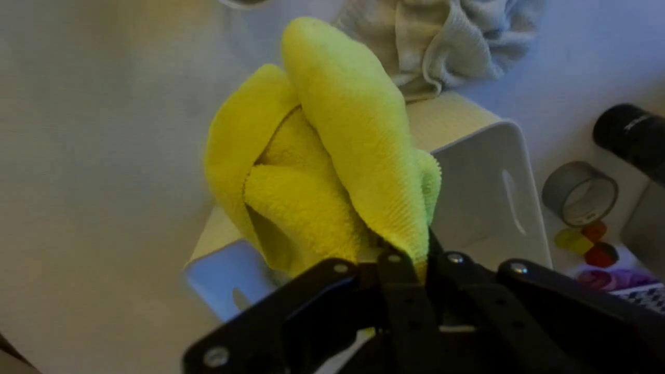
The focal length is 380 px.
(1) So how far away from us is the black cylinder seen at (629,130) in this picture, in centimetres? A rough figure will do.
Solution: About 50 cm
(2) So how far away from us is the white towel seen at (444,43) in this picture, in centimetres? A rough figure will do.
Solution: About 45 cm
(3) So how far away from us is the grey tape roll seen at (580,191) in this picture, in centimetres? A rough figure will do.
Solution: About 56 cm
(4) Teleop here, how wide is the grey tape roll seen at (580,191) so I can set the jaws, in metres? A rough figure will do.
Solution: About 0.10 m
